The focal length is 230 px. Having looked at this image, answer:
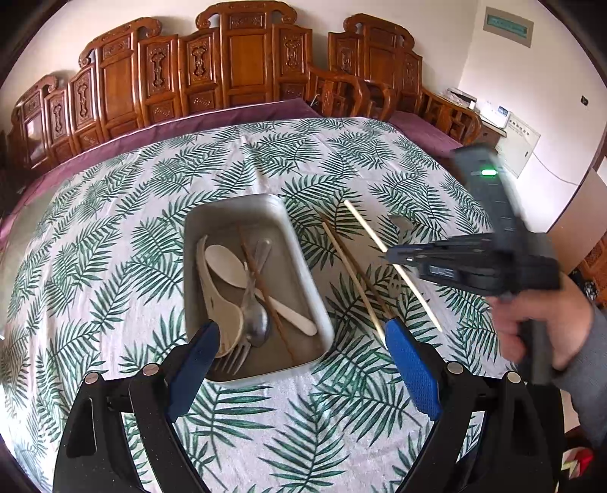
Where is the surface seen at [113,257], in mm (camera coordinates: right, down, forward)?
(-284, -1, 265)

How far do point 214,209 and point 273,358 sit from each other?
18.9 centimetres

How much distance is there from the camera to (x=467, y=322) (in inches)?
9.93

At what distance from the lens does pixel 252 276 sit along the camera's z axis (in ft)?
0.862

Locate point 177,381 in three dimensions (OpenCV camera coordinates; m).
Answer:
(-0.046, 0.045, 0.068)

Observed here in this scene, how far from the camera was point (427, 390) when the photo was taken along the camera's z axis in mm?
62

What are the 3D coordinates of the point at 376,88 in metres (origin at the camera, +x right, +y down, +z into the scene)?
(0.295, -0.685, 0.728)

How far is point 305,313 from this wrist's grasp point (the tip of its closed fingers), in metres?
0.119

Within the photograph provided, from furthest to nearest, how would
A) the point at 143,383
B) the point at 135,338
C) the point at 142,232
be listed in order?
the point at 142,232 > the point at 135,338 > the point at 143,383

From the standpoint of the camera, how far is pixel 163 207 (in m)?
0.332

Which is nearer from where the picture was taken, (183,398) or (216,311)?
(183,398)

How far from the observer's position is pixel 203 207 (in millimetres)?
263

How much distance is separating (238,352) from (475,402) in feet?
0.674

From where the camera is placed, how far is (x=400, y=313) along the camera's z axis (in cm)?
25.7

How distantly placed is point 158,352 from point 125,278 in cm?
12.1

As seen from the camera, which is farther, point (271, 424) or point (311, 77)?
point (311, 77)

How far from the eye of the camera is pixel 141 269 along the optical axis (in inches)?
10.20

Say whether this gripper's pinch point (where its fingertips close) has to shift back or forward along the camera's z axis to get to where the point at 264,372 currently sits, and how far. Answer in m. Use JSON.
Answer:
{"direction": "forward", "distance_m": 0.074}

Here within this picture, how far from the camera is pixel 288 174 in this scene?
0.405 m

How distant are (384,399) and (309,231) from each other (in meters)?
0.233

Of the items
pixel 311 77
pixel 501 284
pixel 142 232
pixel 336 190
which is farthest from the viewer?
pixel 311 77

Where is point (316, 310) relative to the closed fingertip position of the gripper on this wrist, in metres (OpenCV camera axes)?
(0.013, 0.017, 0.097)

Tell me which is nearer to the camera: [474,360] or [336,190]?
[474,360]

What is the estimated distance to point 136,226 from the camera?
30.4 centimetres

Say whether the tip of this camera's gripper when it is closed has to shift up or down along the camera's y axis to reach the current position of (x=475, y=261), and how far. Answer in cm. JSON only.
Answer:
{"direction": "up", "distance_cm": 3.3}

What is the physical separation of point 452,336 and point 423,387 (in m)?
0.234

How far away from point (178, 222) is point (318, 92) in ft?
3.359
